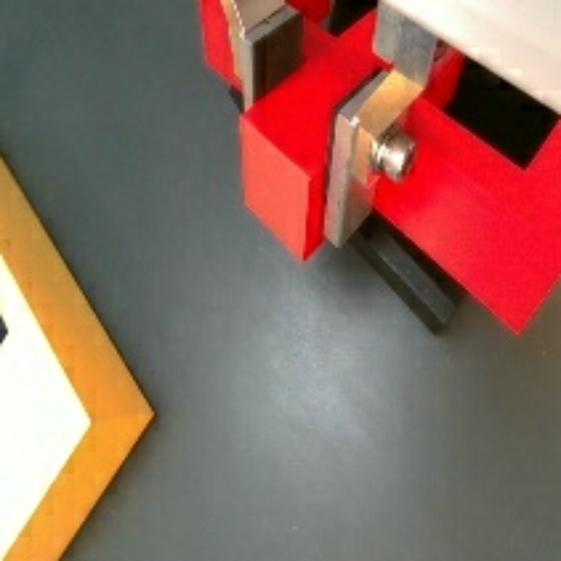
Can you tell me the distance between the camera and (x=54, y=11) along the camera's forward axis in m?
0.297

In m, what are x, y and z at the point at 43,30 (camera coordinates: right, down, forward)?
(-0.174, -0.138, 0.298)

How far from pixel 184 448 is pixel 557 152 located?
7.73 inches

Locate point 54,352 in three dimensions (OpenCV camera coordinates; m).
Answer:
(-0.106, 0.025, 0.194)

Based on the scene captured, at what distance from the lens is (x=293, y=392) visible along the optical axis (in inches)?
8.42

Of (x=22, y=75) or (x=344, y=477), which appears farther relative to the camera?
(x=22, y=75)

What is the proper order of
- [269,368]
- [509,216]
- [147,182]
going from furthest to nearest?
[147,182]
[269,368]
[509,216]

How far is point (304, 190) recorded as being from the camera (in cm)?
13.3

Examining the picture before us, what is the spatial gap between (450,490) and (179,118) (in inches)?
8.35

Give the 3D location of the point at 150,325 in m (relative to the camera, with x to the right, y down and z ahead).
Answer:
(-0.076, 0.020, 0.242)

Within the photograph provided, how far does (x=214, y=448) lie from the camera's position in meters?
0.222

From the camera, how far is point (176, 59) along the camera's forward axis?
0.855ft

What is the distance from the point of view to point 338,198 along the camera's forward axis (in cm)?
13.1

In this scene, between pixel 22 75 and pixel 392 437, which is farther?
pixel 22 75

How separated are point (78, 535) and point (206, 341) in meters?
0.112

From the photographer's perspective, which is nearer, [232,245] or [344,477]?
[344,477]

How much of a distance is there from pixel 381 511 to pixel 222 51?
17.6cm

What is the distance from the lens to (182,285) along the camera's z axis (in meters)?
0.239

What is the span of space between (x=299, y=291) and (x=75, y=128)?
7.02 inches

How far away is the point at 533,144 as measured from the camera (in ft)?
0.572

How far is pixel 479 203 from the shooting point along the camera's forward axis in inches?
5.03

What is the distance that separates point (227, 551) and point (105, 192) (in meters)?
0.175

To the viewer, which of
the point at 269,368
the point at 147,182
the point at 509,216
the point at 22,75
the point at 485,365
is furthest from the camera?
the point at 22,75
